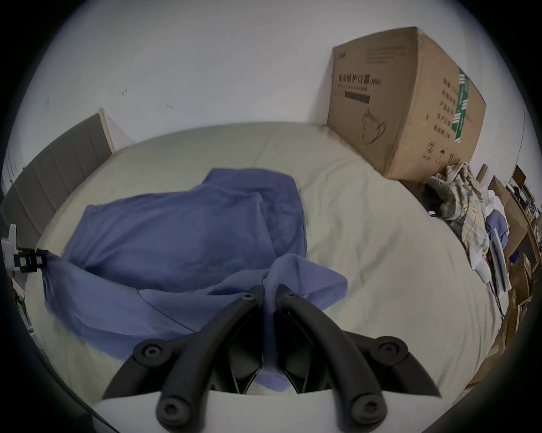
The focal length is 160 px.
Operator: What's the length of the vector from the surface at (367, 316) to the surface at (195, 227)? Roughly is fine.
Robot: 277 mm
Operator: Where along the depth axis is the surface at (222, 81), counting from the camera? Roughly is fine.
Robot: 616 mm
Operator: Tell me the distance from the viewpoint to the surface at (260, 234). Roughly is fine.
Robot: 229 mm
Operator: What's the 3D distance the surface at (405, 189) to the surface at (222, 81)? Roughly is fine.
Robot: 934 mm
Operator: Tell me how far into the scene the surface at (195, 227) sits, measured from the camera. Roughly is fine.
Robot: 236 mm
Operator: How far off is the surface at (305, 77) from the surface at (356, 196)? Roughly is fine.
Robot: 751 mm
Operator: Has the surface at (367, 316) got more than 100 mm of space between it and the camera? Write 1 for yes and 0 for no.
Robot: 1
